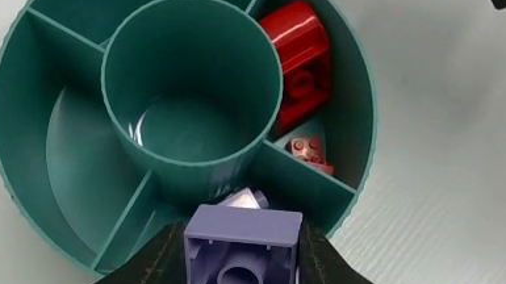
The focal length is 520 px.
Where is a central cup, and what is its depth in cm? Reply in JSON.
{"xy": [192, 70], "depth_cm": 23.9}
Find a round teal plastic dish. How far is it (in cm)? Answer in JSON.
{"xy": [137, 86], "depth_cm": 22.5}
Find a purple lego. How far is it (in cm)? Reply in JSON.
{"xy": [239, 247], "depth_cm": 14.7}
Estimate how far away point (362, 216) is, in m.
0.30
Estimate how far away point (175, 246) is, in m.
0.13
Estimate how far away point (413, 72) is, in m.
0.32
